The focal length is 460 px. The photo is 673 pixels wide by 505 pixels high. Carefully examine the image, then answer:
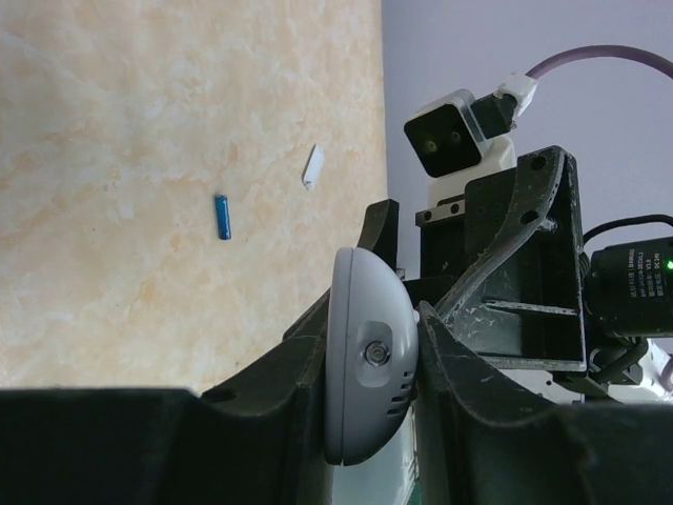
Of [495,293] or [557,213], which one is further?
[557,213]

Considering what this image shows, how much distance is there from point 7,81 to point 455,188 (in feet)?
0.885

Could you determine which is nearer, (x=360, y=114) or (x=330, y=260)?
(x=330, y=260)

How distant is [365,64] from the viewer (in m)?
0.726

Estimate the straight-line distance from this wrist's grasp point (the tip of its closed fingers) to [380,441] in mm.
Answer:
59

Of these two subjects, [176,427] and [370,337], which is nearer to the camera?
[176,427]

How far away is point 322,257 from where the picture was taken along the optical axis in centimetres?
64.3

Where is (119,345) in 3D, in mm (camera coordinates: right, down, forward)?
(-165, 71, 360)

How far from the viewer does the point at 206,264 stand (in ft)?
1.440

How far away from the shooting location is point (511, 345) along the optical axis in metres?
0.176

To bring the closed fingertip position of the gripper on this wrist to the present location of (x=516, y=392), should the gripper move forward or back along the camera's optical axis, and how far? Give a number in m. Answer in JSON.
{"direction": "back", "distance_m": 0.072}

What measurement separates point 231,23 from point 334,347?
438mm

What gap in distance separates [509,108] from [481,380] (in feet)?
0.713

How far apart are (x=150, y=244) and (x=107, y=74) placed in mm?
129

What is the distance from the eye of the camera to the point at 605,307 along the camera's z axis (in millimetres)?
245

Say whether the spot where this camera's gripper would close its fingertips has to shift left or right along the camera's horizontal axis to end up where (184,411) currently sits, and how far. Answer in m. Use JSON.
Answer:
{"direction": "left", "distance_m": 0.024}

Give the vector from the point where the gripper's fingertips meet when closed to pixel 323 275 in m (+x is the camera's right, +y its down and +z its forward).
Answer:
(-0.030, 0.013, 0.498)

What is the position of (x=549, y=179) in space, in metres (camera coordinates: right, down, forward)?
(0.093, -0.032, 0.192)

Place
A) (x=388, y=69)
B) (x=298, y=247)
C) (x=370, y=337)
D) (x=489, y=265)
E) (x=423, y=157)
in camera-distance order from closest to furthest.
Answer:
1. (x=370, y=337)
2. (x=489, y=265)
3. (x=423, y=157)
4. (x=298, y=247)
5. (x=388, y=69)

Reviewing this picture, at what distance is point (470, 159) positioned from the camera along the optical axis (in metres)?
0.262

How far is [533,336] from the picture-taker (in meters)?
0.187

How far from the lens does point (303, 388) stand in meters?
0.080

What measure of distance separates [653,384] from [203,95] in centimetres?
46.7

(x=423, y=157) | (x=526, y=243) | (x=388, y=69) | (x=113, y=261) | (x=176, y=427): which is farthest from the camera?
(x=388, y=69)

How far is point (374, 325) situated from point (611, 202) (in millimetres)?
799

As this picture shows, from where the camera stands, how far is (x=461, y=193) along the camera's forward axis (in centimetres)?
26.2

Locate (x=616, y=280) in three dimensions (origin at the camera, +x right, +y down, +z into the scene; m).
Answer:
(0.157, 0.016, 0.241)
